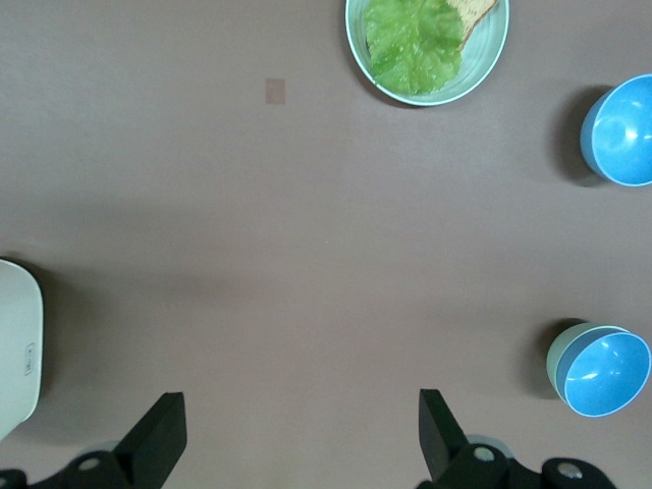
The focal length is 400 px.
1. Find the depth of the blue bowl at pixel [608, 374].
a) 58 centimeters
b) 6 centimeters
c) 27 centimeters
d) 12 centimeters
a
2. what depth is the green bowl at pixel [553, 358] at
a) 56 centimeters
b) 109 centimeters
a
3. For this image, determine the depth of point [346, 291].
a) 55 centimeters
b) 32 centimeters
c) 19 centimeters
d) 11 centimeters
a
